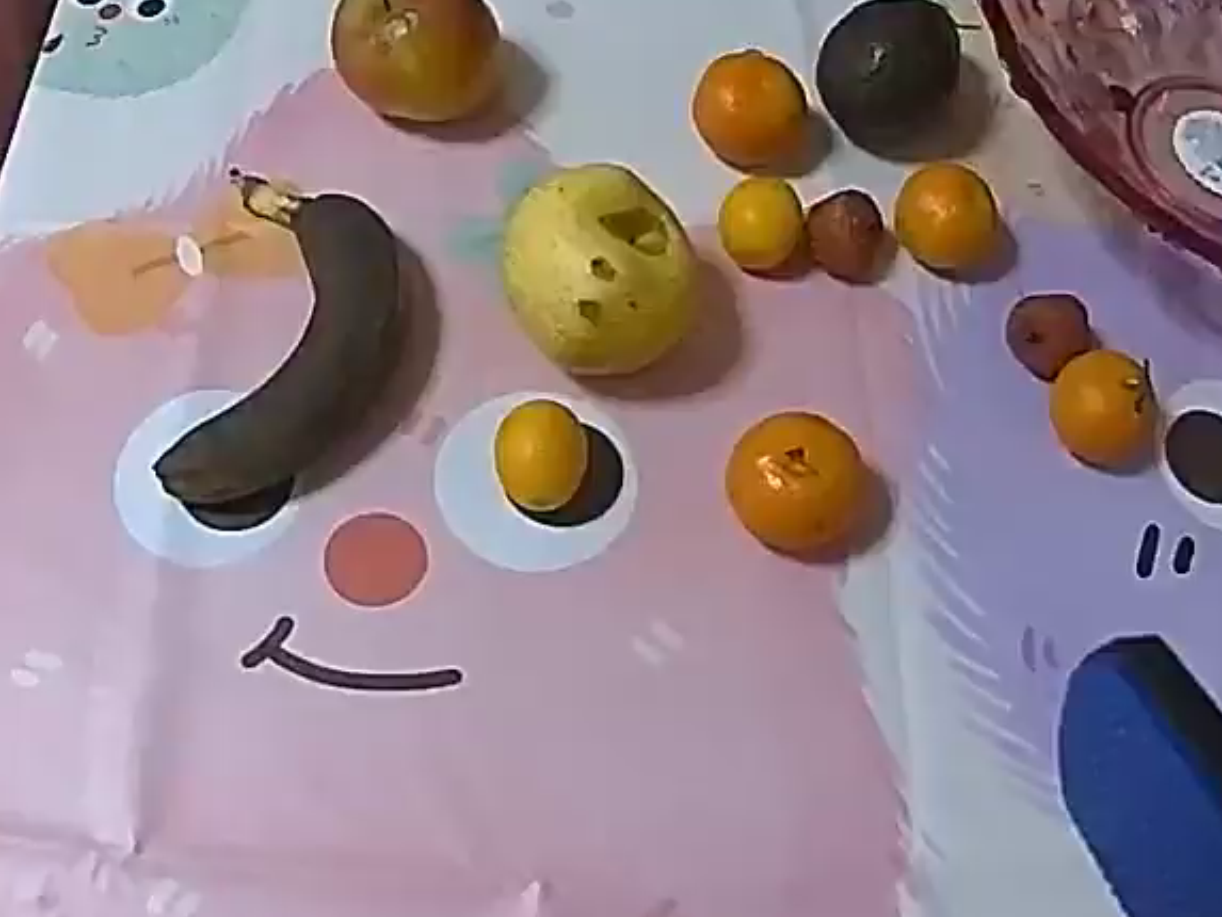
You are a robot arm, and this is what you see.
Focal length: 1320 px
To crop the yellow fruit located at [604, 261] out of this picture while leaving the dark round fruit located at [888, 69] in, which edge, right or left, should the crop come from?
left
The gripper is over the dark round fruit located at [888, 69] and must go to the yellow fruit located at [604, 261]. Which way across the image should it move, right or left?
left
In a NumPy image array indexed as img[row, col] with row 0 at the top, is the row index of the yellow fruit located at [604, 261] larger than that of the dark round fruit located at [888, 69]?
yes
